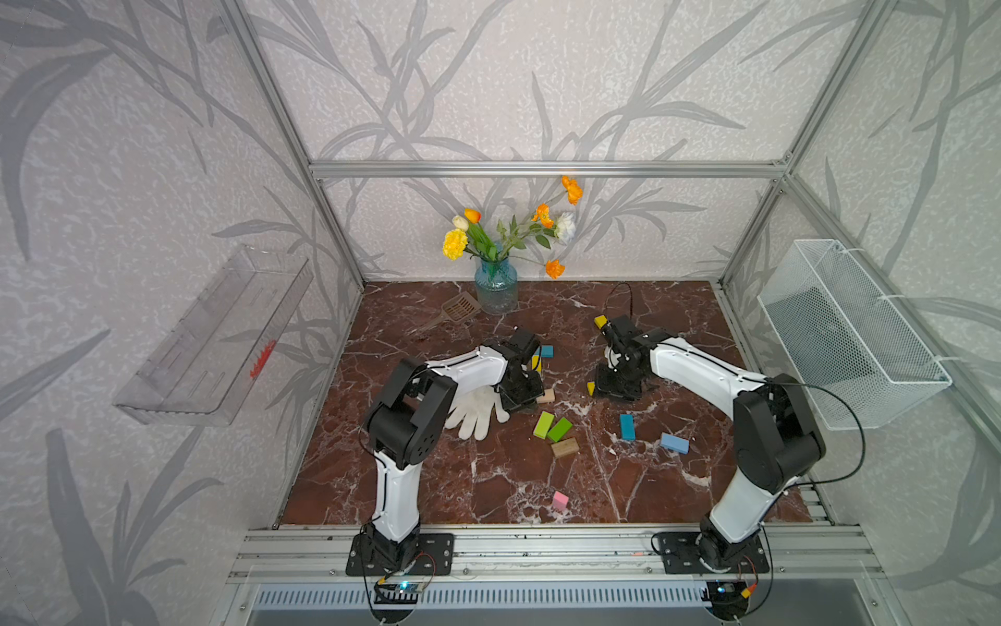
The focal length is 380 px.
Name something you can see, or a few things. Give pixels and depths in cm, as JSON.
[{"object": "dark green block", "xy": [559, 431], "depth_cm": 90.7}, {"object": "dark wood block", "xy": [568, 446], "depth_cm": 88.2}, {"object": "blue glass vase", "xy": [498, 296], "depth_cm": 106.8}, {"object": "pink block", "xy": [560, 500], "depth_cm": 76.8}, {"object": "lime green block", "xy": [545, 420], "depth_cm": 92.5}]
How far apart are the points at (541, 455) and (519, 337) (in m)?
0.29
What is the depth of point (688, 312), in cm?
115.3
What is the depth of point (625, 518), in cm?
79.7
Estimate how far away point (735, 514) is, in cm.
60.2
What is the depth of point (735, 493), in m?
0.58
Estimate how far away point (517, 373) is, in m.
0.77
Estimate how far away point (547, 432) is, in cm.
90.2
